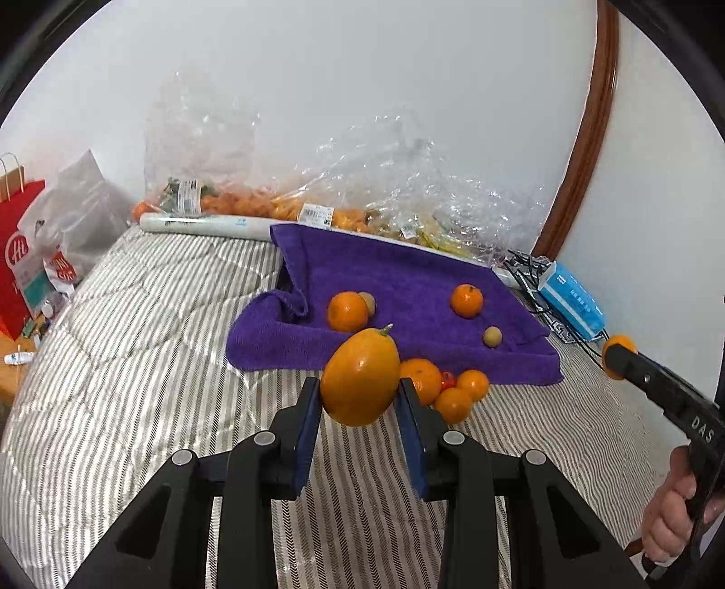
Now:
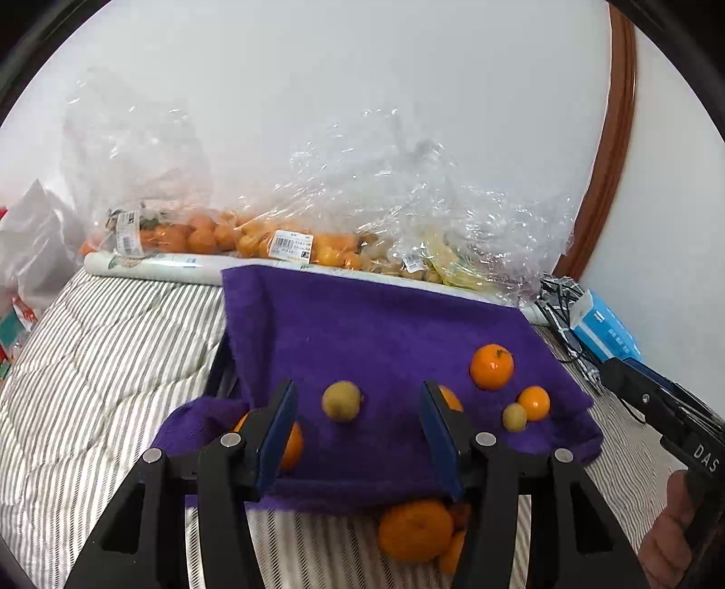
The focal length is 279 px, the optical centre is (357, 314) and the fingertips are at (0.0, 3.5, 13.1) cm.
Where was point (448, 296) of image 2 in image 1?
[436, 254]
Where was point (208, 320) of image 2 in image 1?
[258, 261]
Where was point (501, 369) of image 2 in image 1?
[473, 299]
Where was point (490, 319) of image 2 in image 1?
[468, 273]
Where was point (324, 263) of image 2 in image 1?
[342, 227]
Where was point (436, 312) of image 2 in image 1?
[427, 265]
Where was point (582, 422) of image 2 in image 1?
[541, 344]
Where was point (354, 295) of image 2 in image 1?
[366, 248]
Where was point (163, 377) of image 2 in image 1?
[229, 294]
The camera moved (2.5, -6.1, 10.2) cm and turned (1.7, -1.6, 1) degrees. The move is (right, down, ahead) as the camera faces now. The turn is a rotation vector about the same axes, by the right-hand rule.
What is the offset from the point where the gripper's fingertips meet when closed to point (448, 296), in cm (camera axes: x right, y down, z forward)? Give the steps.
Same point in image 1: (436, 254)
Lens distortion: too large to triangulate
Depth ≈ 30.4 cm
Right of the camera ≈ 10.3 cm
Down from the camera ≈ -2.1 cm
From the fingertips = (right, down, depth) − fingertips = (10.3, -2.1, 30.4) − (0.0, 3.5, 13.1) = (10.3, -5.6, 17.3) cm
Between the fingers? no
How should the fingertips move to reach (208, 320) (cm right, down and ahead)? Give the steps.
Same point in image 1: (258, 261)
Lens distortion: too large to triangulate
Depth ≈ 24.1 cm
Right of the camera ≈ -14.3 cm
Down from the camera ≈ 0.5 cm
From the fingertips = (right, down, depth) − fingertips = (-14.3, 0.5, 24.1) − (0.0, 3.5, 13.1) = (-14.3, -3.0, 11.0) cm
Between the fingers? no
